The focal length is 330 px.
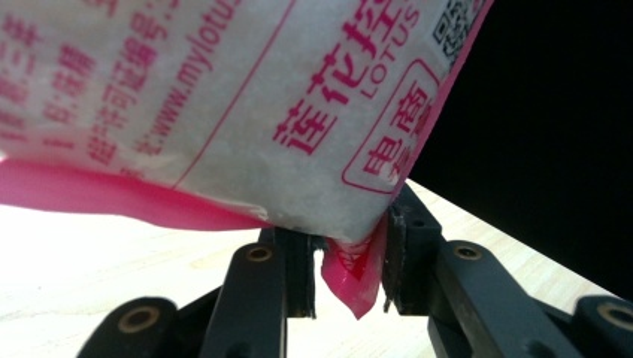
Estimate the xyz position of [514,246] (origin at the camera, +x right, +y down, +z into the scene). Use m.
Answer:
(0.178, 0.061, 0.291)

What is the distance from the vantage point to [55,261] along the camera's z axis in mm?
181

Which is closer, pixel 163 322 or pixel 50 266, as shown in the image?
pixel 163 322

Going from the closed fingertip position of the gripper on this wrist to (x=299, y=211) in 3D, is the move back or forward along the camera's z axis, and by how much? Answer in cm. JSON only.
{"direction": "back", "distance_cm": 4.5}

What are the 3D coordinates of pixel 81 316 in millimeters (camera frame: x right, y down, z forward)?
(-114, 67, 156)

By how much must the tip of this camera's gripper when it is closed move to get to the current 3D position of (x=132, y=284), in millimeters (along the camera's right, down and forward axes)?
(-112, 51, 65)

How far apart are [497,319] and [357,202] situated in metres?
0.034

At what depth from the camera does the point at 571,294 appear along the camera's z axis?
0.805ft

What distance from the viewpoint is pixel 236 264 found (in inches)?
2.65

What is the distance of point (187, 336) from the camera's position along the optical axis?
59 millimetres

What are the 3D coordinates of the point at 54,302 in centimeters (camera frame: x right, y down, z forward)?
(-13.0, 6.1, 15.9)

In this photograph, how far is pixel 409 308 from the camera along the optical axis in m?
0.080

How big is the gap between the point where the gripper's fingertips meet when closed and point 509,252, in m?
0.236

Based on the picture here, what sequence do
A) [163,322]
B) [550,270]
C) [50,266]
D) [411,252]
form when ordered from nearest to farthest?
[163,322], [411,252], [50,266], [550,270]

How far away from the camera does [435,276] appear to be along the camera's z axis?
0.244 ft

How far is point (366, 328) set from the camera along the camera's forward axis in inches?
7.25

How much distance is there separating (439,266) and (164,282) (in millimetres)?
164

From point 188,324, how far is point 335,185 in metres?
0.039

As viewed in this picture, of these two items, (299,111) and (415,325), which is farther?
(415,325)

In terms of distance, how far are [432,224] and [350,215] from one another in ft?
0.065

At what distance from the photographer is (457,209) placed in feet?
1.088

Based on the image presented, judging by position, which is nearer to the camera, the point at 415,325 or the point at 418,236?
the point at 418,236

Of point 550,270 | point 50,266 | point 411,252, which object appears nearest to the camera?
point 411,252

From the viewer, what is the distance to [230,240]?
0.746 feet

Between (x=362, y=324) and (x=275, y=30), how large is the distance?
0.580ft

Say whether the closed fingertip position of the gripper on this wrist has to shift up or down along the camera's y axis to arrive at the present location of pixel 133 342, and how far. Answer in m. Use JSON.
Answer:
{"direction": "down", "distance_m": 0.018}
